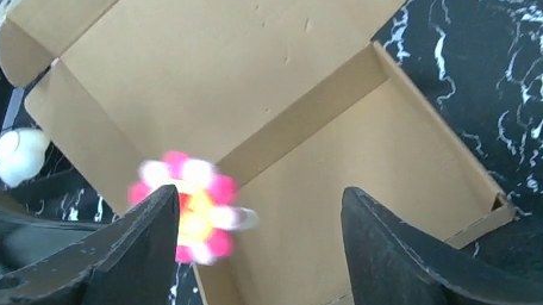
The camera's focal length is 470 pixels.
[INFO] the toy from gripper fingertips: 12.0 cm
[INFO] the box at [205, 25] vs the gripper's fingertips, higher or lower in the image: higher
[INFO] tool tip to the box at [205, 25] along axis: 28.5 cm
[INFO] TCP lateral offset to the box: 5.3 cm to the left
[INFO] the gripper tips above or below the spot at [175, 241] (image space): above
